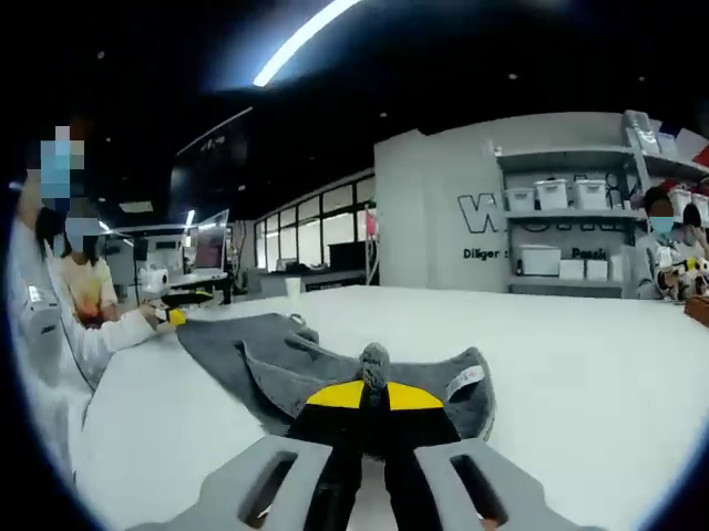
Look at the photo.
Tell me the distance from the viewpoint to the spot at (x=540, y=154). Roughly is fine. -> About 141 cm from the camera.
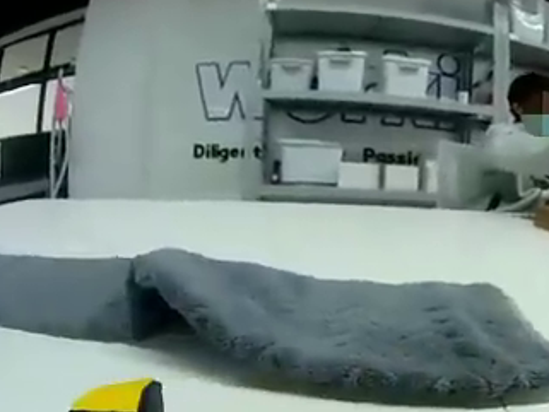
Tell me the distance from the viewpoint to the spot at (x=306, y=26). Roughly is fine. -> About 226 cm from the camera.
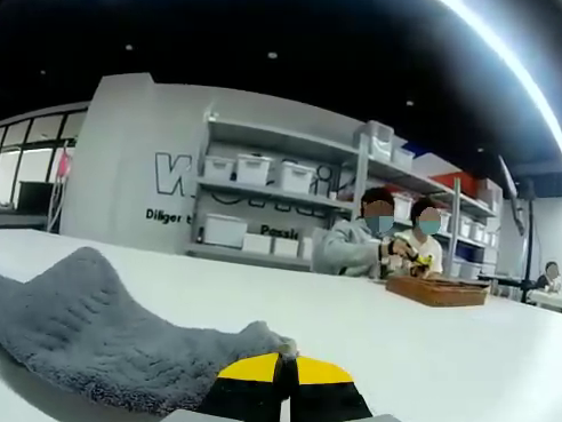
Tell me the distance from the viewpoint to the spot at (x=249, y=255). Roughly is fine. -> About 206 cm from the camera.
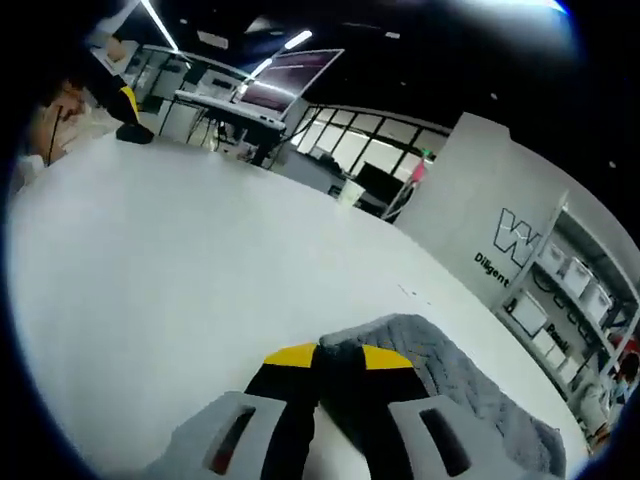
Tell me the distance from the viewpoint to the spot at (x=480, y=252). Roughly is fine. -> About 202 cm from the camera.
